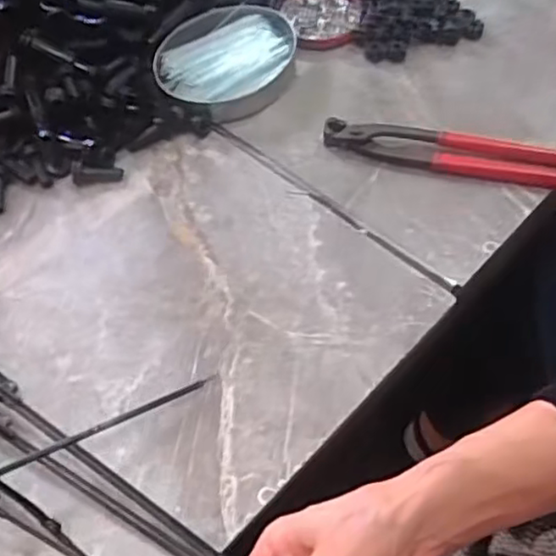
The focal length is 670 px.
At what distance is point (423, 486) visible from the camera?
0.36 meters

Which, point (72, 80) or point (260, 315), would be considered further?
point (72, 80)

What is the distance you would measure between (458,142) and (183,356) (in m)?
0.28

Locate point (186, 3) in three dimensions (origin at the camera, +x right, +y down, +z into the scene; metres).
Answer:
(-0.083, -0.248, 0.612)

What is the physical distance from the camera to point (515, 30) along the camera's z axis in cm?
62.5

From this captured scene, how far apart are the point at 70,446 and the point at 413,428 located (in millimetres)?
570

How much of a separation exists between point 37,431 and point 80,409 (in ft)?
0.09

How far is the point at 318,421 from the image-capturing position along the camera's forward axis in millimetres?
430

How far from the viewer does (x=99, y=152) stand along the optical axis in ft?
1.79

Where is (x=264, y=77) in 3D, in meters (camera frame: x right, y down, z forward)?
(-0.012, -0.178, 0.599)

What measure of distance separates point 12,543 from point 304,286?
245 mm

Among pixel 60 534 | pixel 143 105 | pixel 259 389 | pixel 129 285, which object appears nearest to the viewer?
pixel 60 534

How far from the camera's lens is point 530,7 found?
0.64 metres

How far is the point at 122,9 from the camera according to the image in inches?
23.65

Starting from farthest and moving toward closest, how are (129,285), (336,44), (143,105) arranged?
(336,44)
(143,105)
(129,285)

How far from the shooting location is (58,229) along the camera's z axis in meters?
0.52

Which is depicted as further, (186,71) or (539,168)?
(186,71)

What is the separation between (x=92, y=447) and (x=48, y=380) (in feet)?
0.20

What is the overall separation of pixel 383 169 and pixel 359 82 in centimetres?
10.8

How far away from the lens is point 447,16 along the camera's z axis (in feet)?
2.03

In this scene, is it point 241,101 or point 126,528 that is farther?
point 241,101

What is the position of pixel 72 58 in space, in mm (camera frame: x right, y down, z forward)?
(-177, -189, 588)

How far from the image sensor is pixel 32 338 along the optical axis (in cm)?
47.1
